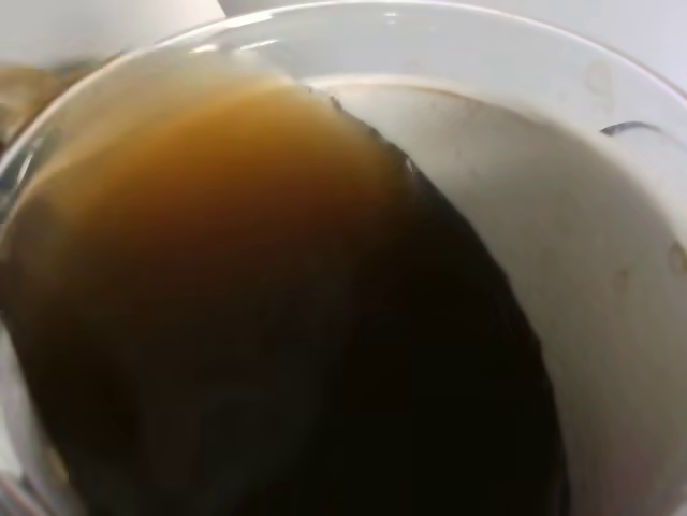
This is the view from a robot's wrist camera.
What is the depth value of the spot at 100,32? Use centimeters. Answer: It's about 31.1 cm away.
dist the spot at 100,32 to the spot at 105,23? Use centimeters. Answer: The distance is about 0.7 cm.
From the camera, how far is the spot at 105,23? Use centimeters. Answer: I'd estimate 31.4 cm.
